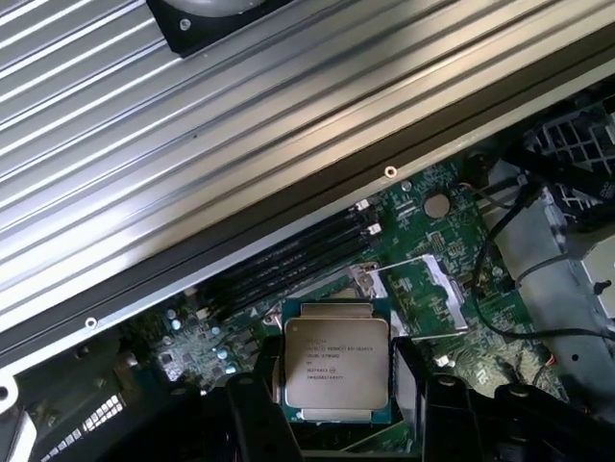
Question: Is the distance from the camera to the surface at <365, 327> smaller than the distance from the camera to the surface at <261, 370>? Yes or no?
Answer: no

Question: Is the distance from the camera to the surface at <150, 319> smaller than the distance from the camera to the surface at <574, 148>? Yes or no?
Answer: no

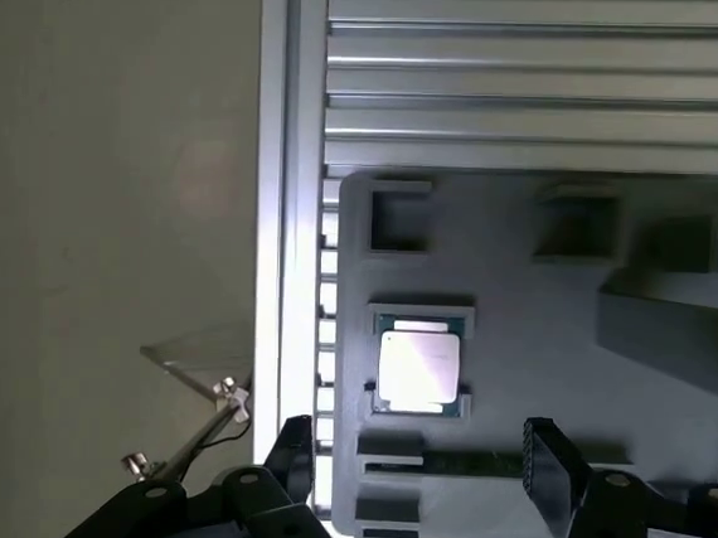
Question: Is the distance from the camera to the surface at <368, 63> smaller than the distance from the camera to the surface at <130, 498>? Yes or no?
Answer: no

